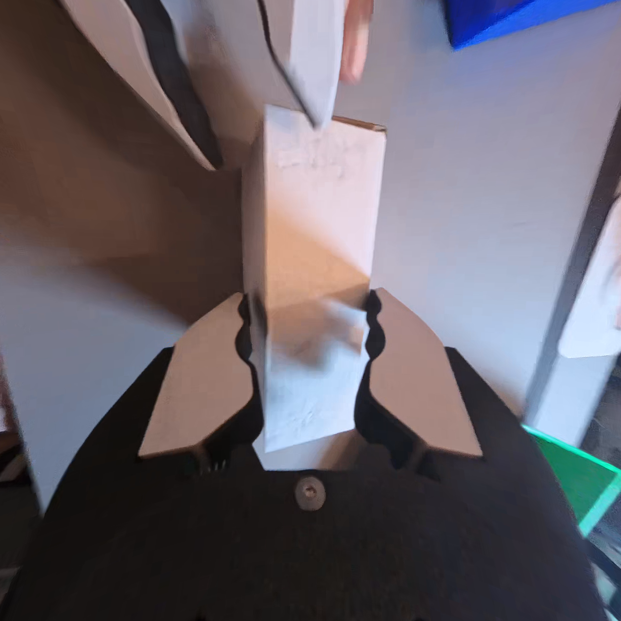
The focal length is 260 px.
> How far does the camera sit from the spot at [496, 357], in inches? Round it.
~13 inches.
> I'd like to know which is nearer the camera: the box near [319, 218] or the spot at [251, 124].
The box near [319, 218].
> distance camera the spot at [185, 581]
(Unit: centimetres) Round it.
~4 centimetres.
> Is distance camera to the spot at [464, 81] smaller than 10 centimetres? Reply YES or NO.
NO.
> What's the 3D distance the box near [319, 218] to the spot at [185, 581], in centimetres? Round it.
~11 centimetres.
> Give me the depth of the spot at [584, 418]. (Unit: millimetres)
~465 millimetres.
